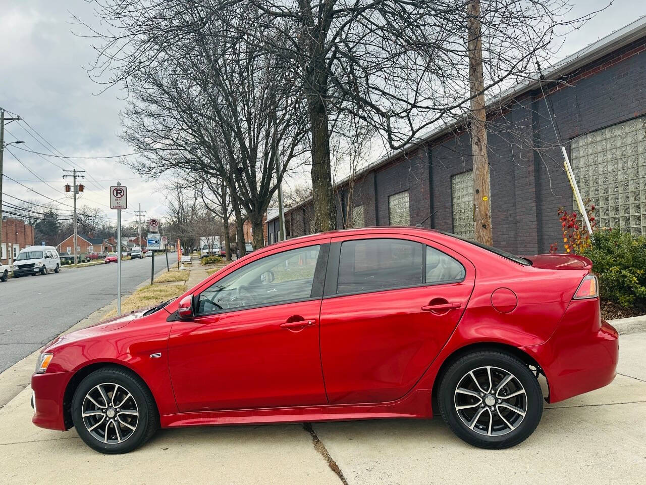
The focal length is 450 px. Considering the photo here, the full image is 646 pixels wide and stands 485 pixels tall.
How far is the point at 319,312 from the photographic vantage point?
11.3 feet

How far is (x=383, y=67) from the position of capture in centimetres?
678

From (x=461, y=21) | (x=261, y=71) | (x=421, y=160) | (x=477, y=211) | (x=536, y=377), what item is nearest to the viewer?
(x=536, y=377)

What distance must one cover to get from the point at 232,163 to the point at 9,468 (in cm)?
1607

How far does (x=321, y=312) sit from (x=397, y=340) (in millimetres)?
609

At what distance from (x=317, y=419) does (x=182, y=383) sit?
110 centimetres

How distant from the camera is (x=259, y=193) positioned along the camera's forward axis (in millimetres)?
20766

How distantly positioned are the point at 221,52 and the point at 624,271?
6913 millimetres

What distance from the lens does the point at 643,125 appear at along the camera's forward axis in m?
8.34

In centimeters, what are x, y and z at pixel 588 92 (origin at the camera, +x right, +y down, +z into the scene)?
(551, -310, 934)

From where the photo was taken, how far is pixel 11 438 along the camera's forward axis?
4.15 m

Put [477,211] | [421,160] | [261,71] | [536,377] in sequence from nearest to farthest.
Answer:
[536,377] → [477,211] → [261,71] → [421,160]

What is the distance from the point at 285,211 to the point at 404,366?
3417cm

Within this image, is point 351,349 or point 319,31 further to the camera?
point 319,31

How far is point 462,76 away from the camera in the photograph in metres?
6.56

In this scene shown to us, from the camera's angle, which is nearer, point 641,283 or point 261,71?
point 641,283

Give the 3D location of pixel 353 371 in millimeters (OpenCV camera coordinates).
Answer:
(227, 970, 3400)

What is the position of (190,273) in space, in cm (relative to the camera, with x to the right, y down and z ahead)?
(-800, 184, 2719)

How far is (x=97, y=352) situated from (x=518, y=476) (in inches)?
126

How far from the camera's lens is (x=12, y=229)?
5784cm

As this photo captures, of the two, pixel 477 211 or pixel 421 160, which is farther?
pixel 421 160

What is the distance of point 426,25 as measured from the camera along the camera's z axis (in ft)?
19.8

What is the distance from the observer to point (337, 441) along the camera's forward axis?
11.9 feet
